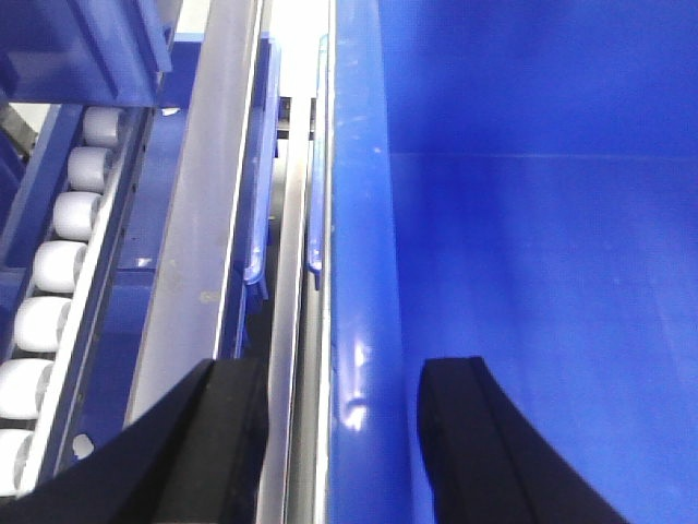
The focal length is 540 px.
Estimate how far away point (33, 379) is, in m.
0.287
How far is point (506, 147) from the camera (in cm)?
34.5
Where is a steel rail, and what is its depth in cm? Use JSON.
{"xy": [208, 218], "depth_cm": 30.5}
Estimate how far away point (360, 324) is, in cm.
14.2
